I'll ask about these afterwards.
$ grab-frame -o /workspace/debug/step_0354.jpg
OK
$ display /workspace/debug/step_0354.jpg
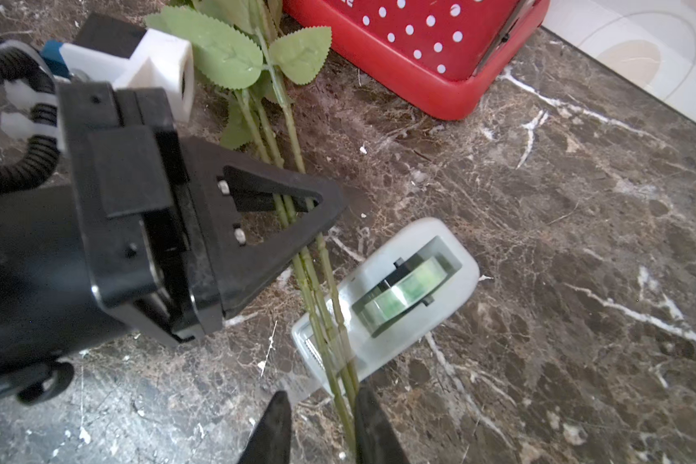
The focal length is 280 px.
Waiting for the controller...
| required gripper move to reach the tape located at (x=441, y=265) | 7.0 cm right; 0.5 cm up; 8.0 cm forward |
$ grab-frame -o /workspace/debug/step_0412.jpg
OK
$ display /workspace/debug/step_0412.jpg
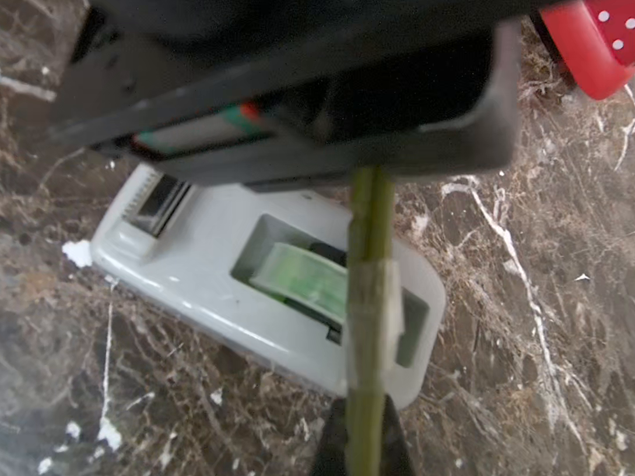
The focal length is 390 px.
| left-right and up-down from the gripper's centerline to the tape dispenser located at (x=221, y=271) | 4.4 cm left; 1.5 cm up |
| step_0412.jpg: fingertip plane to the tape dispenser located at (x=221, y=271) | 3.5 cm |
